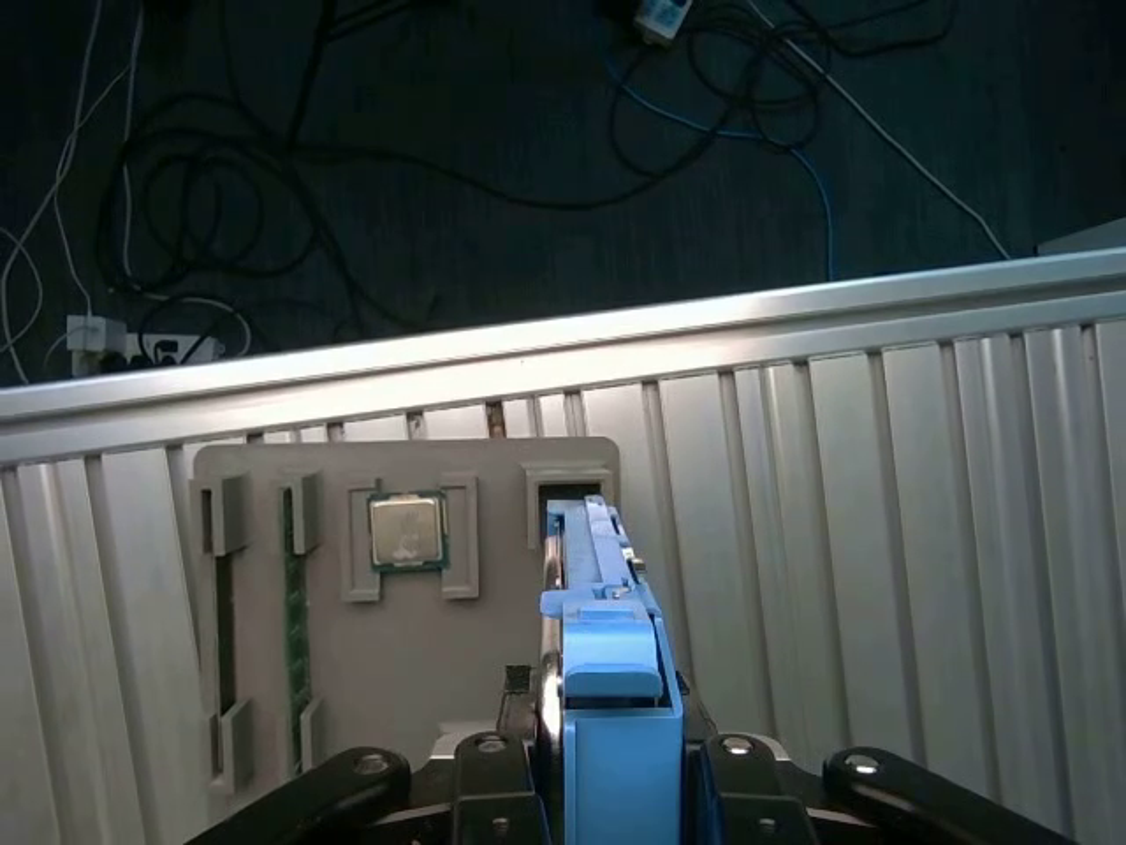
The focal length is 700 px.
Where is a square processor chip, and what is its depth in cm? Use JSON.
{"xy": [405, 530], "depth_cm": 33.0}
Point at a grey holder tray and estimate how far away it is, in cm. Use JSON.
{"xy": [475, 678], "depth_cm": 34.4}
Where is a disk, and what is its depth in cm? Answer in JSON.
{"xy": [597, 590], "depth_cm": 14.7}
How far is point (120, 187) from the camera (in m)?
1.16
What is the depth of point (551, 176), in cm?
120.7
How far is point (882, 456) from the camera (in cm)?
36.5
